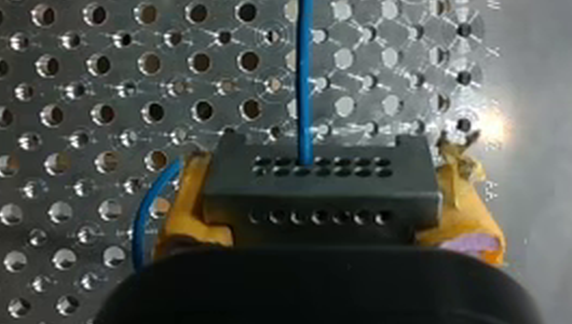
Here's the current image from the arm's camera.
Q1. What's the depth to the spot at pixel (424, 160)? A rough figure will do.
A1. The spot at pixel (424, 160) appears at a camera distance of 13 cm.

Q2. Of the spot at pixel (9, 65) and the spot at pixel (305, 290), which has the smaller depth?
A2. Between the spot at pixel (9, 65) and the spot at pixel (305, 290), the one that comes first in depth is the spot at pixel (305, 290).

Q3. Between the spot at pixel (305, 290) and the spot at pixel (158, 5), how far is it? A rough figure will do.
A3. The 3D distance between the spot at pixel (158, 5) and the spot at pixel (305, 290) comes to 21 cm.

